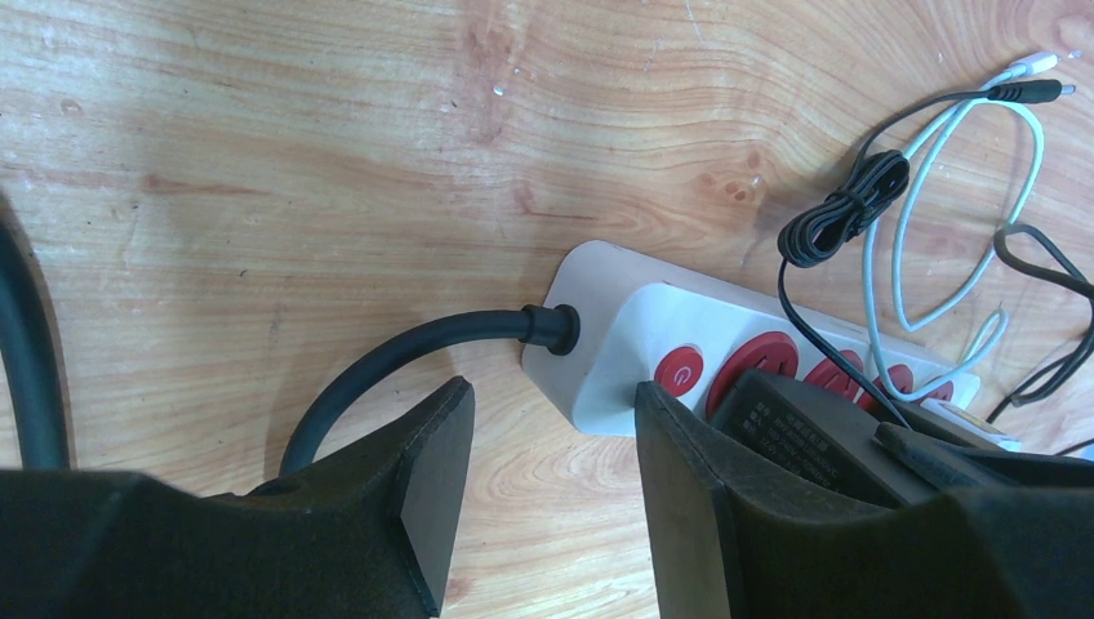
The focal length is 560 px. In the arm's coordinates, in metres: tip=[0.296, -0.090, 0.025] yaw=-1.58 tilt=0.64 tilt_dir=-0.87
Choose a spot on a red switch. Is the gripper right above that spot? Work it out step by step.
Red switch: at (677, 373)
Going straight down, the gripper lands at: (554, 384)
Gap right in the picture ~ 0.032 m
Gap up in the picture ~ 0.001 m
Picture right, in the arm's axes = (cos(yaw), sin(yaw)) = (cos(-1.58), sin(-1.58)) = (-0.009, -1.000)
Picture up, in the arm's axes = (-sin(yaw), cos(yaw)) = (1.000, -0.009)
Move = gap right * picture right + gap up * picture up = 0.032 * (-0.009, -1.000) + 0.001 * (1.000, -0.009) = (0.001, -0.032) m
Target = tip + move = (0.296, -0.090) + (0.001, -0.032) = (0.297, -0.122) m
Distance to move = sqrt(0.001**2 + (-0.032)**2) = 0.032 m
Lined up (within 0.02 m)? 0.032 >= 0.02, so no
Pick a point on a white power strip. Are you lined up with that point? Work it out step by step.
White power strip: at (677, 328)
Going straight down, the gripper lands at: (554, 384)
Gap right in the picture ~ 0.030 m
Gap up in the picture ~ 0.016 m
Picture right, in the arm's axes = (cos(yaw), sin(yaw)) = (cos(-1.58), sin(-1.58)) = (-0.009, -1.000)
Picture up, in the arm's axes = (-sin(yaw), cos(yaw)) = (1.000, -0.009)
Move = gap right * picture right + gap up * picture up = 0.030 * (-0.009, -1.000) + 0.016 * (1.000, -0.009) = (0.016, -0.030) m
Target = tip + move = (0.296, -0.090) + (0.016, -0.030) = (0.312, -0.120) m
Distance to move = sqrt(0.016**2 + (-0.030)**2) = 0.034 m
Lined up (within 0.02 m)? 0.034 >= 0.02, so no
